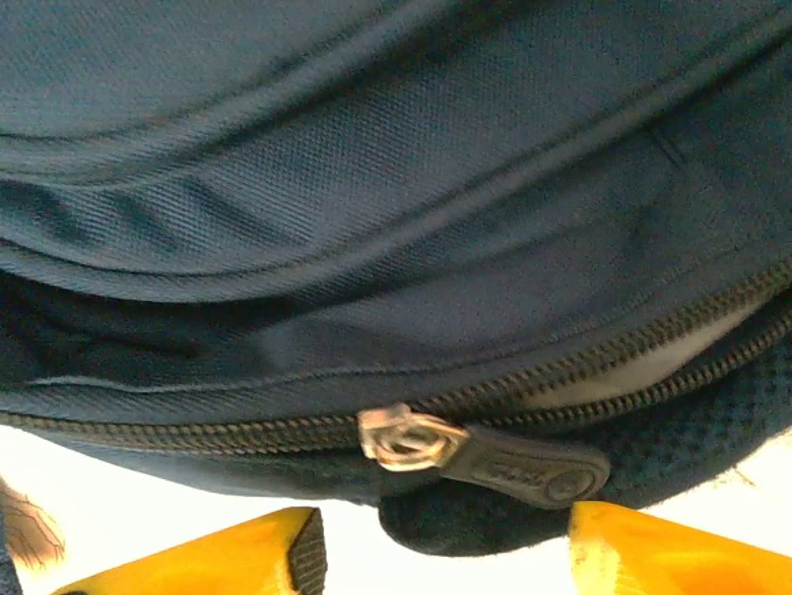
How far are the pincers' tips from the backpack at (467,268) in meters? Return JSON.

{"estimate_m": 0.047}

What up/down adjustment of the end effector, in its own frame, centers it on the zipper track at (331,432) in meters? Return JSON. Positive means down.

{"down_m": -0.024}

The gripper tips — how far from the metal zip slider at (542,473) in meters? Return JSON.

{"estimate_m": 0.021}

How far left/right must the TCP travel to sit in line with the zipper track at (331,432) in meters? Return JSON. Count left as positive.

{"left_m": 0.017}

